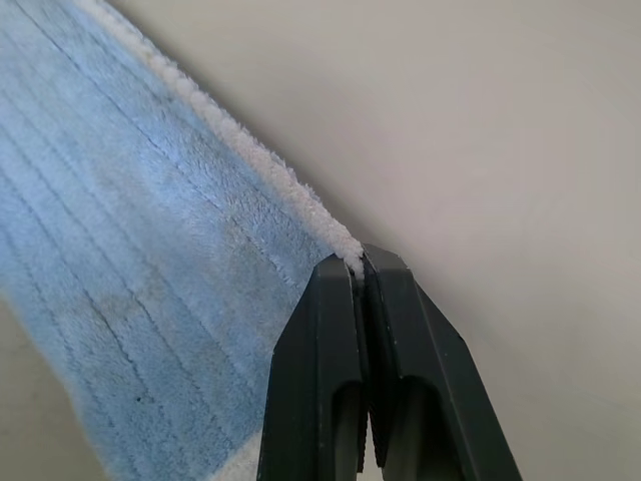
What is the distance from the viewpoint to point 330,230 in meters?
0.09

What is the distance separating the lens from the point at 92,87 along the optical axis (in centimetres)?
12.8

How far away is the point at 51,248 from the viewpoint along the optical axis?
115 mm

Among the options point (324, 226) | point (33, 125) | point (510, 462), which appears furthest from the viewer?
point (33, 125)

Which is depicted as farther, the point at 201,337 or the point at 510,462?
the point at 201,337

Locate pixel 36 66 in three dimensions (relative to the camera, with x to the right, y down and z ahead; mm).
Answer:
(-97, -60, 136)

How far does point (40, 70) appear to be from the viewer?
13.5 centimetres

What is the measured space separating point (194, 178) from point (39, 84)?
7.3cm

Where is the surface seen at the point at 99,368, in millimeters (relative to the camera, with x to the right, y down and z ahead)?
(-55, 33, 100)

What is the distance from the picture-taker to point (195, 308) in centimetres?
10.4

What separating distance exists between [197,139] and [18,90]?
0.07m

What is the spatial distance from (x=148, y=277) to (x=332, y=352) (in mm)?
68

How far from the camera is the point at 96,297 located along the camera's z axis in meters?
0.11

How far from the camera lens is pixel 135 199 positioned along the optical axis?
116 millimetres

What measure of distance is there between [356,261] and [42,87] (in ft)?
0.41

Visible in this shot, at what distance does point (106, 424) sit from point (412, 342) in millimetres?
79

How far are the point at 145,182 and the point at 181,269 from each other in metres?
0.03

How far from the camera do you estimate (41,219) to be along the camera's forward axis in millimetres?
119

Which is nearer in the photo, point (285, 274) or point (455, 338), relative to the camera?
point (455, 338)

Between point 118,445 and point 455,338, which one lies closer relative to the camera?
point 455,338

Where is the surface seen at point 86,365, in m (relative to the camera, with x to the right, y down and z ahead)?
(-0.059, 0.032, 0.101)

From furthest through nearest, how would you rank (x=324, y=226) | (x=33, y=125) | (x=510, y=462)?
(x=33, y=125), (x=324, y=226), (x=510, y=462)

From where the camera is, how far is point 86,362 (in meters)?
0.10
